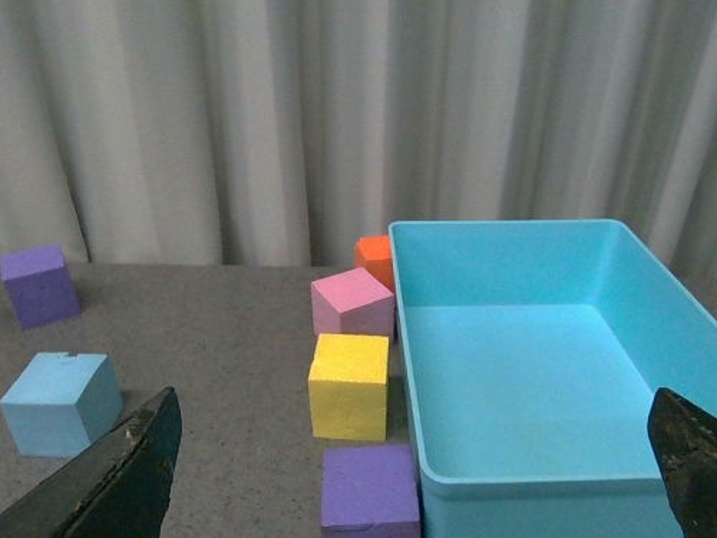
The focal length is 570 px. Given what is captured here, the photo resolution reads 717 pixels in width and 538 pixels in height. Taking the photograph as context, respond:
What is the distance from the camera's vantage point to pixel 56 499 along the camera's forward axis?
0.230 feet

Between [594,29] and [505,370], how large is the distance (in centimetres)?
37.4

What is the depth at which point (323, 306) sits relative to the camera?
0.537 metres

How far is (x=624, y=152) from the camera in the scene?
650 mm

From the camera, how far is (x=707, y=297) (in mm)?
648

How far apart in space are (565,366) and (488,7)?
36.7cm

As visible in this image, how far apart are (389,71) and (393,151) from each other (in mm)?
93

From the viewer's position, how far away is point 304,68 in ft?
2.063

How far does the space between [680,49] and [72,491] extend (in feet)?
2.331

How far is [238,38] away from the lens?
0.586 metres

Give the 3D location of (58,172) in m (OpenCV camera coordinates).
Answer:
(-0.356, -0.114, 0.672)

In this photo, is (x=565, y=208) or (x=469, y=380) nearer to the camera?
(x=469, y=380)

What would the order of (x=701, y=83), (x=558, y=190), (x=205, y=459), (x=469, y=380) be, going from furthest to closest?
(x=558, y=190), (x=701, y=83), (x=469, y=380), (x=205, y=459)

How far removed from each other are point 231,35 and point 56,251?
300 mm

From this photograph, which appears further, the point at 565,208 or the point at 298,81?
the point at 565,208

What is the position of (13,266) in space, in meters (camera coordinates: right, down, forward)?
(-0.359, -0.003, 0.589)

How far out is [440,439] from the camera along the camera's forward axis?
0.458 metres

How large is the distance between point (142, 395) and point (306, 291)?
219 mm

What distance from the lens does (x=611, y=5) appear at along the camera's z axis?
57.9cm

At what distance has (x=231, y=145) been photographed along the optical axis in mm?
661

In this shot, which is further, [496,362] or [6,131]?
[6,131]

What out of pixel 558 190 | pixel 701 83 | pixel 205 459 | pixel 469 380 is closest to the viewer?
pixel 205 459

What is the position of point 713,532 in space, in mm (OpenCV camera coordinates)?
(52, 39, 83)
